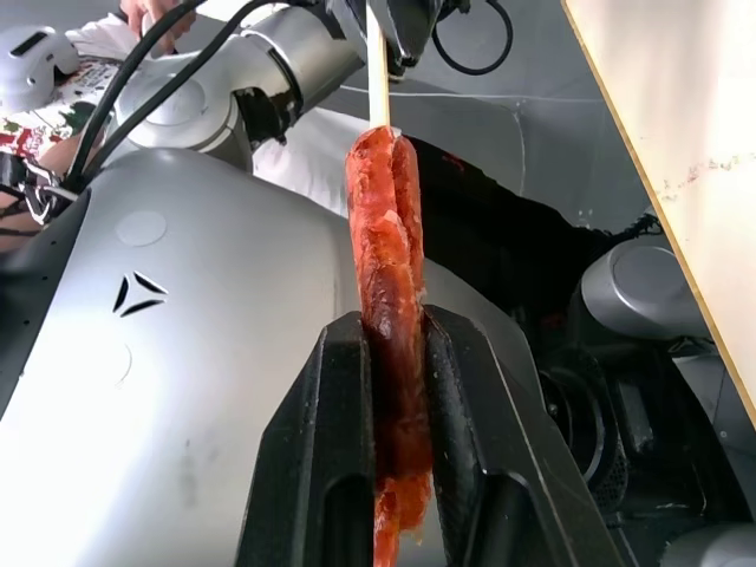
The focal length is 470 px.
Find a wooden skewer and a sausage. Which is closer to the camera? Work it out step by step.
Wooden skewer: pixel (376, 41), depth ≈ 12.1 cm
Sausage: pixel (382, 160), depth ≈ 9.8 cm
Compare the depths: 9.8 < 12.1
Closer to the camera: sausage
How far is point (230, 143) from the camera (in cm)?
26.4
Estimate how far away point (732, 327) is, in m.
0.201
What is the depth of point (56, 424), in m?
0.156
